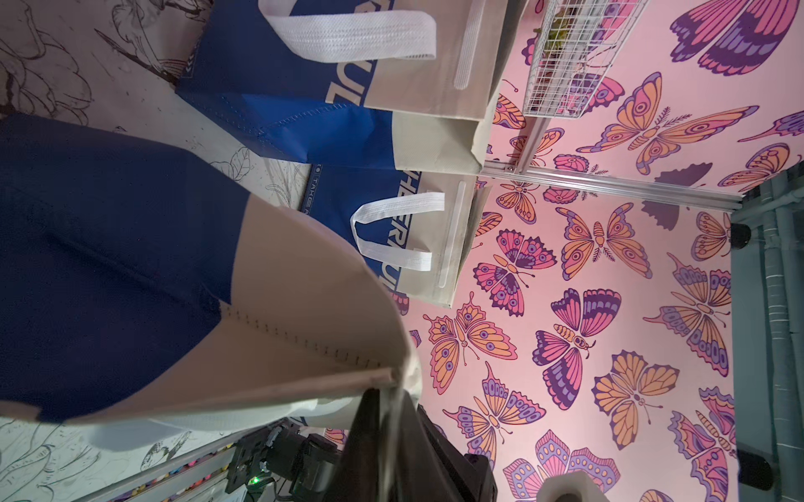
How far laterally do the gripper fingers have to travel to be aligned with the bag seen at 344,121? Measure in centimetres. A rough figure will do. Leave out the unit. Positive means left.
Answer: 4
Along the approach direction, how far must the gripper still advance to reach the bag seen at 344,121? Measure in centimetres. A rough figure will do. Leave out the unit.
Answer: 23
Tell me whether the bag seen at 344,121 is above or below the gripper axis in the wrist view, and how far. Measure in centimetres. A rough figure will do. Leave out the unit. Use signs: + is down.
Answer: -7
